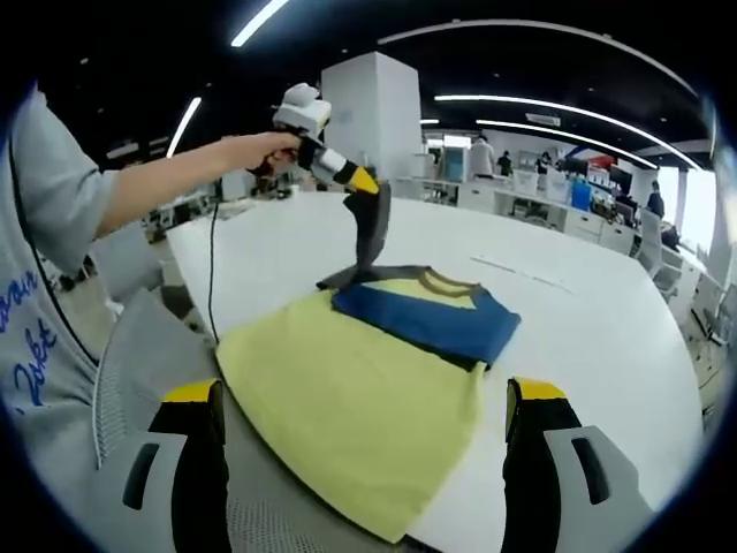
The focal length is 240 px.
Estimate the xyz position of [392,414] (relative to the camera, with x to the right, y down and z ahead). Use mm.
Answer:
(30, 149, 236)

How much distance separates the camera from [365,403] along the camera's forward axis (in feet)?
0.825

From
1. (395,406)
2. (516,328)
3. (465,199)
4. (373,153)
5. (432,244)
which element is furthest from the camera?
(373,153)

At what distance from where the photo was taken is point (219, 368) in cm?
29.7

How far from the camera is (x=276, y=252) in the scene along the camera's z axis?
2.255 feet

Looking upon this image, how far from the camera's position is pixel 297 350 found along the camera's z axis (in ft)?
1.088

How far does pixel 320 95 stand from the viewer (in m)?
2.842

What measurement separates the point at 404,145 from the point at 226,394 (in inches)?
134.35

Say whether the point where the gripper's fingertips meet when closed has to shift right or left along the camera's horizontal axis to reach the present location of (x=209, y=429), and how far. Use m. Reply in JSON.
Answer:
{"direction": "left", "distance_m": 0.068}

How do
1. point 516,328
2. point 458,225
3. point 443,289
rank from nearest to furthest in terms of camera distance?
point 516,328 → point 443,289 → point 458,225

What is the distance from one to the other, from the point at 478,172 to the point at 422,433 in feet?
11.366

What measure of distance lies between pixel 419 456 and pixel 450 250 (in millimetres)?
557

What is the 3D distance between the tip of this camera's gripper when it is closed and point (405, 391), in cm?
16.2

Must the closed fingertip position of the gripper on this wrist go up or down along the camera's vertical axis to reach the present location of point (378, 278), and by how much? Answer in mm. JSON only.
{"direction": "up", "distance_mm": 54}

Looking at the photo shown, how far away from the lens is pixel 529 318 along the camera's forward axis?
36.3cm

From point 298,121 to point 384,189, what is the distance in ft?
0.521

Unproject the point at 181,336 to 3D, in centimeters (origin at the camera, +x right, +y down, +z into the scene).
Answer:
(-27.4, 8.9, 28.2)

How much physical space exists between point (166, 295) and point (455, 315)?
5.145 feet

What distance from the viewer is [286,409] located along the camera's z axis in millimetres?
243

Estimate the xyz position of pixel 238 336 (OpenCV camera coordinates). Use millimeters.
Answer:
(-206, 97, 354)

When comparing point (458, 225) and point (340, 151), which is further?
point (340, 151)

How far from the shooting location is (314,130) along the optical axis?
0.279 meters

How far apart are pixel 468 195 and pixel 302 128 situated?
2393mm

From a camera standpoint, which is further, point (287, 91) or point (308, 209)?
point (308, 209)

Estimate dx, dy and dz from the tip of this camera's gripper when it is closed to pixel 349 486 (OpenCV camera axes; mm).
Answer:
(-25, 135, 34)

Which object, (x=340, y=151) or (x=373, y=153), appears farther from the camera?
(x=340, y=151)

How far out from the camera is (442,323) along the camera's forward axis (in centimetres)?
36.7
